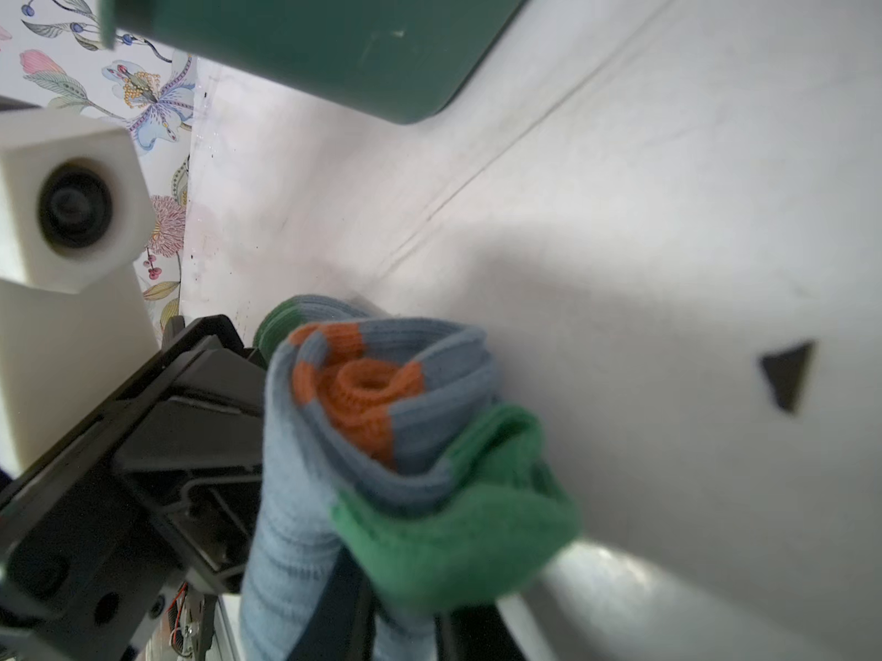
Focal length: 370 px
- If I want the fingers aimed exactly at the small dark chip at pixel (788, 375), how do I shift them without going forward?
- 5.7 cm to the right, 5.6 cm up.
